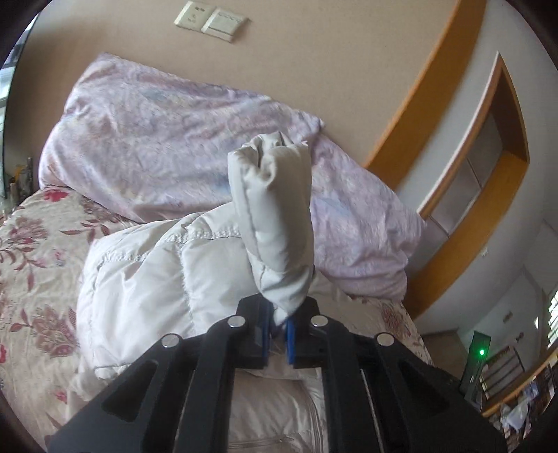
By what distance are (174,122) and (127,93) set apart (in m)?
0.148

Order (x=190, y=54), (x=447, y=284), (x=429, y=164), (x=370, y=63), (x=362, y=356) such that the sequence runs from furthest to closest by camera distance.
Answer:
(x=447, y=284) > (x=429, y=164) > (x=370, y=63) > (x=190, y=54) > (x=362, y=356)

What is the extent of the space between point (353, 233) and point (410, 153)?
0.366 meters

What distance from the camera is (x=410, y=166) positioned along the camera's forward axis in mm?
605

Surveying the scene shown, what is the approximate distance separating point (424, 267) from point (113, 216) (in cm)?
196.6

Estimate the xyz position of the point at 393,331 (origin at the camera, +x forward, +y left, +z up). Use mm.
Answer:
(516, -344, -311)

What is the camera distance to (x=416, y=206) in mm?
710

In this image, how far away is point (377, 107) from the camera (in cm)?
50.2

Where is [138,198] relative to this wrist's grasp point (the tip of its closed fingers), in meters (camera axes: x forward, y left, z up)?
(0.213, 0.266, 0.090)

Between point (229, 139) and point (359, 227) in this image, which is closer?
point (229, 139)

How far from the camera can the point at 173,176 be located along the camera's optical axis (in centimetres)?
37.6

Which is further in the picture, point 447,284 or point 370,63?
point 447,284

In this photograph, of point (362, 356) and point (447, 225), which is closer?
point (362, 356)

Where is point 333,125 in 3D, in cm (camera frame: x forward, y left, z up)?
(52.7, -15.3, 27.8)

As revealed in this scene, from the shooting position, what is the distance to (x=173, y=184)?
1.239 ft

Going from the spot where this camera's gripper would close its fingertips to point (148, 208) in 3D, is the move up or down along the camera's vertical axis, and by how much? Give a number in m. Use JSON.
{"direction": "up", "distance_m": 0.071}

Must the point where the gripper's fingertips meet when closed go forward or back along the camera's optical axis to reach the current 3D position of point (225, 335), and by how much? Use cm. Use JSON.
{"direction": "back", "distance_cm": 6.7}

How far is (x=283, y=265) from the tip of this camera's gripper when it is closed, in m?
0.060

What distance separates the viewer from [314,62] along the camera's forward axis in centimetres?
42.2

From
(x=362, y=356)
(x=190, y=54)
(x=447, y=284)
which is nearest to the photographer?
(x=362, y=356)

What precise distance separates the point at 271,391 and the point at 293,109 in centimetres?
54.7

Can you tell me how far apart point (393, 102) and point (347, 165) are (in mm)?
276

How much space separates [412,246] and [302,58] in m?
0.678

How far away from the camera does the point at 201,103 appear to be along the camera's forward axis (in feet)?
1.212

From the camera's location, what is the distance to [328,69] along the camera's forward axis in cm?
43.5

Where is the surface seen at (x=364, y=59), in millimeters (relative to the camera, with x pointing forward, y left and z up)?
(416, -239, 462)

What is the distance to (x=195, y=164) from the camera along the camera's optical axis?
0.385m
